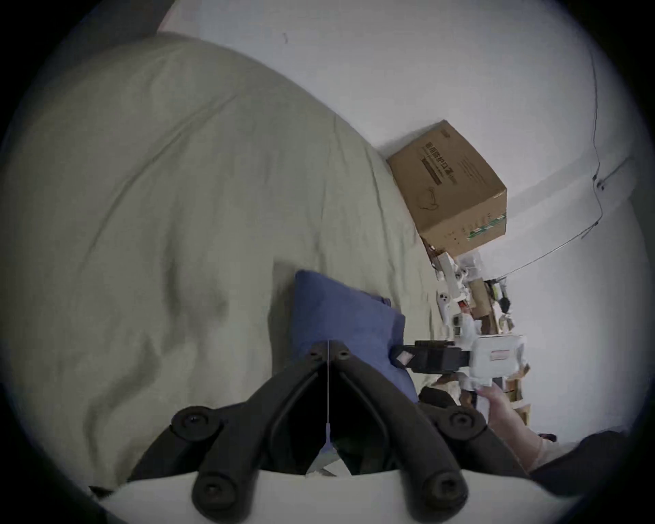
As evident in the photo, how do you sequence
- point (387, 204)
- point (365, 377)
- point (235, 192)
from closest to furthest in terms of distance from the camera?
point (365, 377)
point (235, 192)
point (387, 204)

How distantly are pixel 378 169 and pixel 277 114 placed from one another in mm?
551

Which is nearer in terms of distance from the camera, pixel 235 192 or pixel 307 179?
pixel 235 192

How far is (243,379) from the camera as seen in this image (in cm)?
13.9

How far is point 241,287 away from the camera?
17.5cm

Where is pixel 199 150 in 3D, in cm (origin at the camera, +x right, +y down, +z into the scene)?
(-16.6, -14.6, 18.8)

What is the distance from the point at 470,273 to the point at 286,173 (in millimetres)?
1471

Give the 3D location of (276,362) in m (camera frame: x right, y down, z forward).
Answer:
(-0.050, 0.097, 0.169)

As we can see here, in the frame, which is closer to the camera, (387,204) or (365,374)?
(365,374)

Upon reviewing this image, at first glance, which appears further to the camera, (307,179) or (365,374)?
(307,179)

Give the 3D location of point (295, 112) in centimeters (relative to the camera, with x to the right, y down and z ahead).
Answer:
(-9.4, -43.4, 44.4)

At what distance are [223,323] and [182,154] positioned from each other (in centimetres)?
20.4

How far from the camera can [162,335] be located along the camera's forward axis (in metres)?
0.108

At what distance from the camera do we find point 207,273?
0.155 m

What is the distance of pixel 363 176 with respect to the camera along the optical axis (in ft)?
1.894

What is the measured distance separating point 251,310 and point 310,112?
2.182ft

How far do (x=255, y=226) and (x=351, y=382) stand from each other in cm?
19.5

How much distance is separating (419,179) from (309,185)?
0.855 m

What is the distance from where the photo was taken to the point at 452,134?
31.48 inches

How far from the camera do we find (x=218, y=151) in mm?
210

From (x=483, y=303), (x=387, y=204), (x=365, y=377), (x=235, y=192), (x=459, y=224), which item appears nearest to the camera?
(x=365, y=377)

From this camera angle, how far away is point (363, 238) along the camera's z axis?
39.1 centimetres

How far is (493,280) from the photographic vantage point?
215.4 cm
